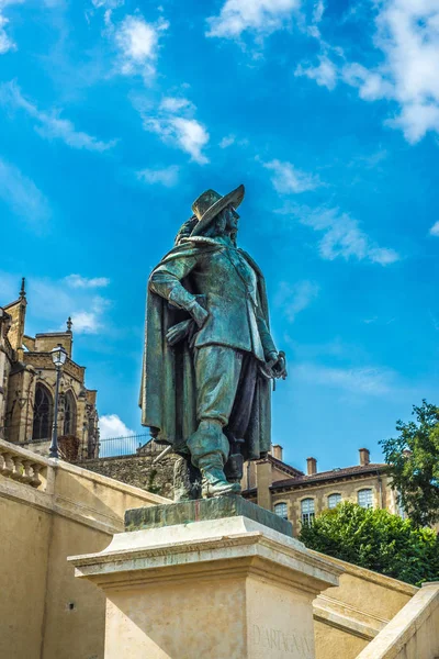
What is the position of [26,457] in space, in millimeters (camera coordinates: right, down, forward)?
(-3756, 2494, 17672)

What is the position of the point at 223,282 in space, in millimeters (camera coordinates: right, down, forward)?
(25, -305, 5934)

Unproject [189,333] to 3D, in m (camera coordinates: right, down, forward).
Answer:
(-0.19, 0.02, 5.79)

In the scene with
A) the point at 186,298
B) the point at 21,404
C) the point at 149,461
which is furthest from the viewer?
the point at 21,404

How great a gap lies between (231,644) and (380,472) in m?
53.5

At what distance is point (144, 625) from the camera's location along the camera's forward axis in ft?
16.3

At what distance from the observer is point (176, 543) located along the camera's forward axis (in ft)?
16.0

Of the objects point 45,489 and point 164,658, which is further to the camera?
point 45,489

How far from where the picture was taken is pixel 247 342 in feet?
19.0

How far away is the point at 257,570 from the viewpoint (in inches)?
190

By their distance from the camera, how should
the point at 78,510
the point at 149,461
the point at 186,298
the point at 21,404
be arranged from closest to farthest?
1. the point at 186,298
2. the point at 78,510
3. the point at 149,461
4. the point at 21,404

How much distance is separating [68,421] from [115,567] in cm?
6071

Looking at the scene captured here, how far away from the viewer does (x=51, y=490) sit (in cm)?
1805

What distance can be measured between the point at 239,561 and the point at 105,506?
12986 millimetres

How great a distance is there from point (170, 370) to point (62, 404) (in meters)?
58.6

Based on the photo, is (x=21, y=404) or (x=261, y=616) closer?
(x=261, y=616)

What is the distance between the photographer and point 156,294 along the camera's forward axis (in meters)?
5.96

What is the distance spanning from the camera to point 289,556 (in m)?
5.03

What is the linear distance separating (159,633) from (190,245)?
8.16ft

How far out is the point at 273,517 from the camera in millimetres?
5516

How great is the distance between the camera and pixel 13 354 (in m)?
62.5

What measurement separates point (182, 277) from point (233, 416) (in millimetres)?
963

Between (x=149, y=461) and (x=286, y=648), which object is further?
(x=149, y=461)
